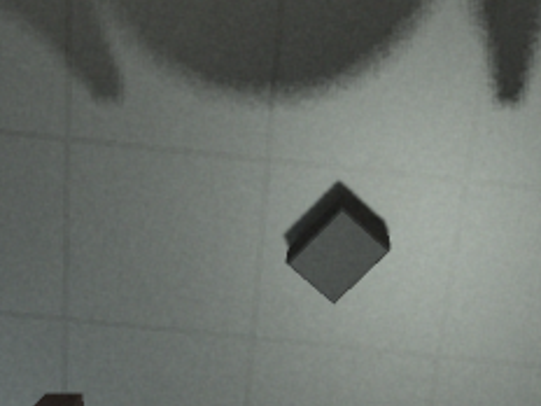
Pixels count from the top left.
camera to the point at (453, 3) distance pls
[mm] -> 226 millimetres from the camera.
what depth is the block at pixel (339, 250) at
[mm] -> The camera is 238 millimetres from the block at pixel (339, 250).
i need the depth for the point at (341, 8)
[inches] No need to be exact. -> 9 inches.
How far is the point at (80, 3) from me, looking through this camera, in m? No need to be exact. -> It's 0.23 metres away.
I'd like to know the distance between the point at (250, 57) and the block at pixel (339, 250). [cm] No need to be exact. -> Roughly 5 centimetres in a straight line.
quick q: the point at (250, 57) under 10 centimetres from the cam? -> no
